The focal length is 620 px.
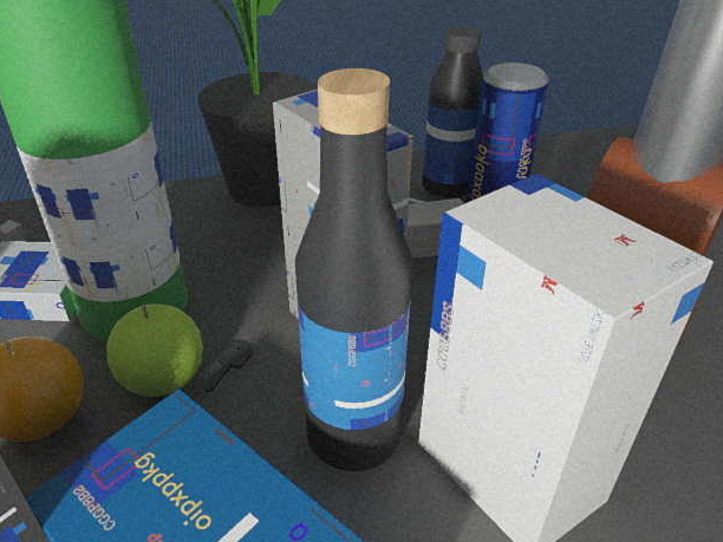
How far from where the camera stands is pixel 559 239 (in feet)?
0.902

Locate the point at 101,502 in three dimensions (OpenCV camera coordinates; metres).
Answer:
(-0.126, 0.112, 0.292)

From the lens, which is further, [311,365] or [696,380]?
[696,380]

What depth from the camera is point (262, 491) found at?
0.984ft

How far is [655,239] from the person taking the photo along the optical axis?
0.903 feet

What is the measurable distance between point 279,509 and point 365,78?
0.657ft

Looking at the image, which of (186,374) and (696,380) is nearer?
(186,374)

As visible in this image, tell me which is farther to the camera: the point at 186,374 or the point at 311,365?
the point at 186,374

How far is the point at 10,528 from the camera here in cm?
26.5

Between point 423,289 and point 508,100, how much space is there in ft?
0.554

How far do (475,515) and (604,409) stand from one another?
119mm

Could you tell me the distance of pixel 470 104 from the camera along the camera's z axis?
576 mm

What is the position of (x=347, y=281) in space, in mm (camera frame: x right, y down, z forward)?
(-7, 5, 293)

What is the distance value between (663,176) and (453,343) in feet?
0.608

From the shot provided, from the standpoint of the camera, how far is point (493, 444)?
328 millimetres

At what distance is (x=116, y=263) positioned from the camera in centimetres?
42.3

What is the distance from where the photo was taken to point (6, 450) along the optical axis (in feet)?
1.260
